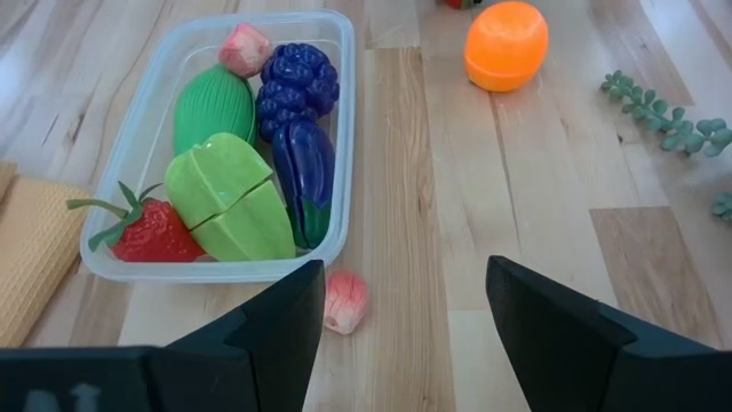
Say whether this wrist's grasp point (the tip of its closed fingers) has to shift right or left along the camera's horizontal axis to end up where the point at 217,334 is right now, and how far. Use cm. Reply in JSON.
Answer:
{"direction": "left", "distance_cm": 3.6}

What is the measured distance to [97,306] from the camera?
0.674 feet

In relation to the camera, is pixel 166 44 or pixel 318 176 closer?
pixel 318 176

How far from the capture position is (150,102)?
205mm

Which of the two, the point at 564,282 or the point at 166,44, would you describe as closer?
the point at 564,282

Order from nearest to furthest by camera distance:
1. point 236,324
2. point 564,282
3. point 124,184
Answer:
point 236,324 → point 124,184 → point 564,282

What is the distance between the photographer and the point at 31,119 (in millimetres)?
276

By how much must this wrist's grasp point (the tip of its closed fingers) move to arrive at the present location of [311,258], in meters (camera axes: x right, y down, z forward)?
(-0.034, 0.001, 0.045)

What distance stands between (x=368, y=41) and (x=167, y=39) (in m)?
0.143

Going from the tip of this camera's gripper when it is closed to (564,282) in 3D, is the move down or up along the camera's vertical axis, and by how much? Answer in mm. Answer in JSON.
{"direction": "down", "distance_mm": 19}

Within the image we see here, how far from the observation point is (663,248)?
0.657 ft

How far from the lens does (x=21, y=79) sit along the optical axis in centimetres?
29.8

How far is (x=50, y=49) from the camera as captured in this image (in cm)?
31.3

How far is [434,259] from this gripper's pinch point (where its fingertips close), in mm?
101

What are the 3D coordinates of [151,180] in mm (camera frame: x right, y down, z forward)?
(-115, -16, 194)

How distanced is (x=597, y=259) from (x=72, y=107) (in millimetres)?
375

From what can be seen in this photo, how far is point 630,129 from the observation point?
0.237 m

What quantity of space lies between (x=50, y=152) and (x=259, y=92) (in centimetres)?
16.5

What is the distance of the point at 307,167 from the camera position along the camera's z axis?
199 millimetres

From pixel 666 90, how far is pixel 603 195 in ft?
0.334

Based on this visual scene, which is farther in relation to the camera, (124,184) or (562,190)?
(562,190)

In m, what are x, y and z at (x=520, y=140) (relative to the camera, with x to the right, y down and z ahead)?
(0.098, -0.045, 0.239)

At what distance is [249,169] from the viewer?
0.177 meters

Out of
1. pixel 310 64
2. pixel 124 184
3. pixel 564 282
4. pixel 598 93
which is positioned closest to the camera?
pixel 124 184

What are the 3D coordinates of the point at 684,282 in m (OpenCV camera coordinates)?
(0.164, 0.038, 0.192)

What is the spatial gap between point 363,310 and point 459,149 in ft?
0.399

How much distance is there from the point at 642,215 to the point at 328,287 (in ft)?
0.596
